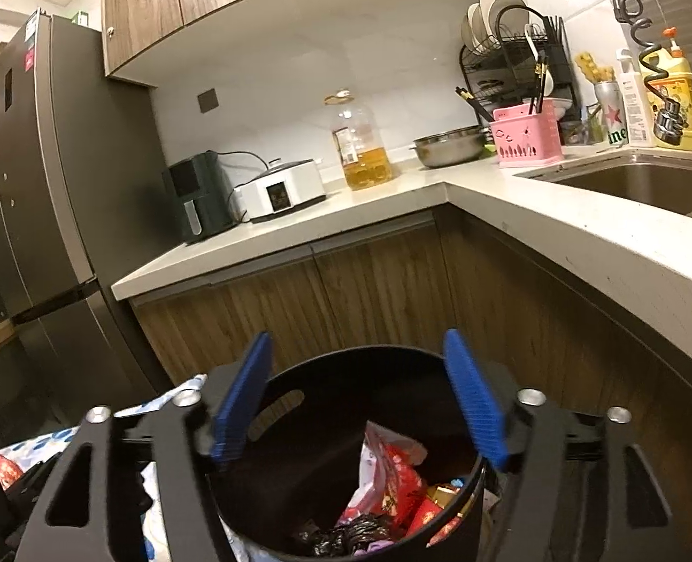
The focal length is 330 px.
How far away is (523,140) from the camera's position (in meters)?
0.56

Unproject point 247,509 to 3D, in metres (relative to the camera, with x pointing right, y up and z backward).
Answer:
(-0.092, -0.214, -0.237)

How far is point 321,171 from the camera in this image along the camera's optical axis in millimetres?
1202

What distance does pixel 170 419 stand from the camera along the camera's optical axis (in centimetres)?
7.0

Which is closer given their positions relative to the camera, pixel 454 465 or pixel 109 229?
pixel 454 465

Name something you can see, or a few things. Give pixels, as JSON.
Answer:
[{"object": "round black bin", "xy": [277, 544]}]

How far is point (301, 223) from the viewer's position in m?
0.72

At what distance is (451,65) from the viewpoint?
3.385 ft

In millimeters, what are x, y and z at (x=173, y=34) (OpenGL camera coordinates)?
(-587, 790, -728)

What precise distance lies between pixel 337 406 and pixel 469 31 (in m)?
1.14

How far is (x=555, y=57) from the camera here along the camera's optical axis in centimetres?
65.0

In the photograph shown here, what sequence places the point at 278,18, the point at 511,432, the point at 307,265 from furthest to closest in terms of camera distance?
1. the point at 278,18
2. the point at 307,265
3. the point at 511,432

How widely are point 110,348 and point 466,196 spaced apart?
3.206ft

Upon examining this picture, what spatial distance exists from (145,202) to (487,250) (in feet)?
3.77

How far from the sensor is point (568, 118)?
71.6 centimetres

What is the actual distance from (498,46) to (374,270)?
79.5 centimetres

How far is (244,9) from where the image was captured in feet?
2.47

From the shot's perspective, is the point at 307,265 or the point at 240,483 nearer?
the point at 240,483
